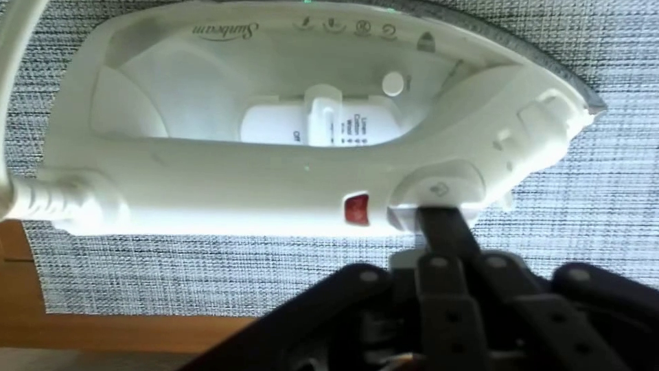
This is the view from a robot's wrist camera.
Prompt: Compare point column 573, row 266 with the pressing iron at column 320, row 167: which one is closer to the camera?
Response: The nearer one is point column 573, row 266.

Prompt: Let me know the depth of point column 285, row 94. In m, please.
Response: 0.227 metres or so.

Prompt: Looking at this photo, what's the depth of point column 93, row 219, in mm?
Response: Estimated at 172 millimetres.

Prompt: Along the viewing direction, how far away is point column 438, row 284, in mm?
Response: I'd say 117 millimetres.

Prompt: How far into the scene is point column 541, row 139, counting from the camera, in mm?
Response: 176 millimetres, roughly.

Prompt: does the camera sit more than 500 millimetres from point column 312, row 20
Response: No.

